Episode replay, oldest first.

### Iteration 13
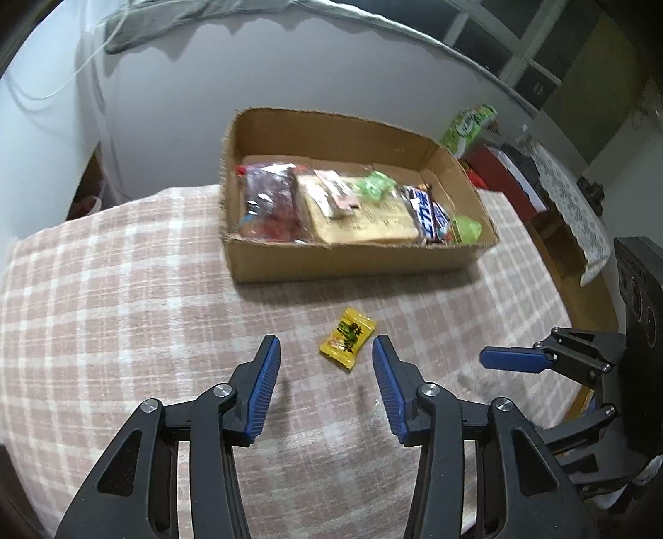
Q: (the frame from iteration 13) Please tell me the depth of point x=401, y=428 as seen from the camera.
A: Depth: 7 centimetres.

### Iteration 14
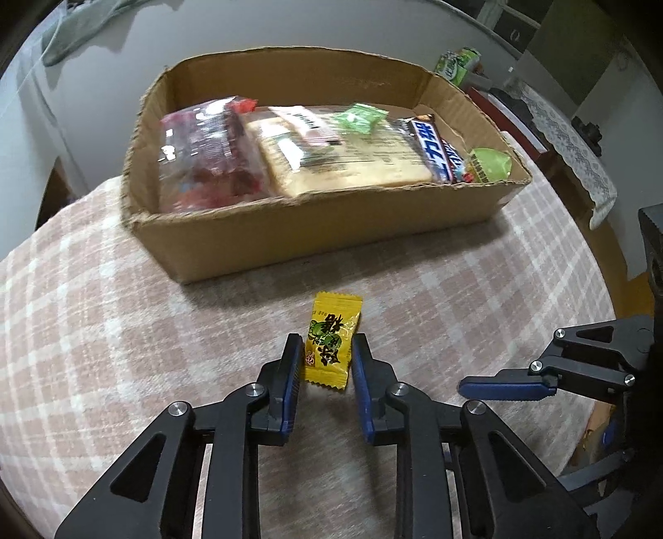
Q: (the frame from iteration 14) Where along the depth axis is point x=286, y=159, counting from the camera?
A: 12 centimetres or so.
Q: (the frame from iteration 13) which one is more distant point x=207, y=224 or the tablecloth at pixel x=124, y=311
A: Looks like point x=207, y=224.
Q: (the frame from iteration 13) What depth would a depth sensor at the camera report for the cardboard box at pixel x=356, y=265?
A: Depth: 20 centimetres.
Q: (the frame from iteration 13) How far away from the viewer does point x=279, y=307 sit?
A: Estimated at 20 centimetres.
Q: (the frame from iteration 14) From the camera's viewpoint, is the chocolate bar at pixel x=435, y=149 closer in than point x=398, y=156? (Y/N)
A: N
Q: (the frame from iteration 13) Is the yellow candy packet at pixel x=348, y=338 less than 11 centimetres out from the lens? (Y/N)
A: N
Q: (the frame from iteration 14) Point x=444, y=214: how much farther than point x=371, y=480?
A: My estimate is 4 centimetres.
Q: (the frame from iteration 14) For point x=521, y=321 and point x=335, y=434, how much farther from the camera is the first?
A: 5 centimetres, approximately.
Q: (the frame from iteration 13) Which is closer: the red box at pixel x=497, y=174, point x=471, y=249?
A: That would be point x=471, y=249.
